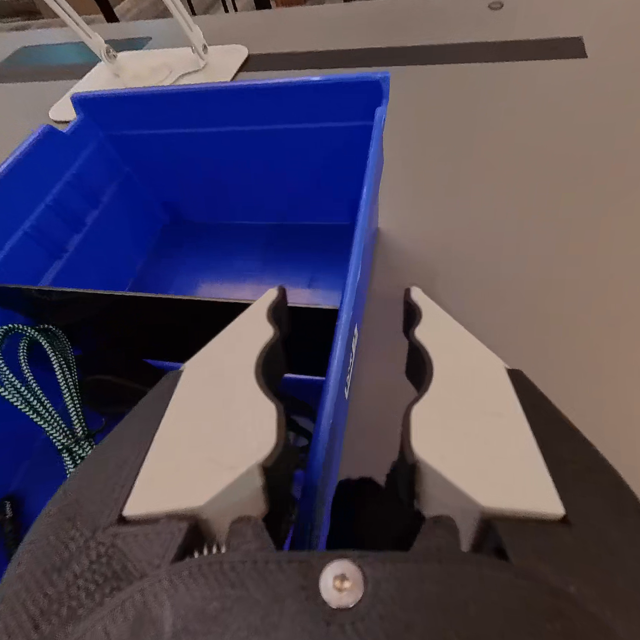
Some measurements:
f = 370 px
Under 10 centimetres from the camera, the black divider seen at (133, 304)? -> no
For this image, determine the depth of the dark strip seen at (412, 52). A rough figure will do. -> 43 centimetres
How far back from the lens is point (425, 602)? A rough figure will do. -> 5 centimetres
the depth at the bare grey tabletop seen at (576, 218)? A rough figure will do. -> 26 centimetres
Tell me the distance between the camera and point (124, 449). A rough figure will do. -> 7 centimetres
How much distance separates the camera from point (570, 518)? A rough figure will do. -> 6 centimetres
Point (198, 422) nearer to the lens than point (462, 152)? -> yes
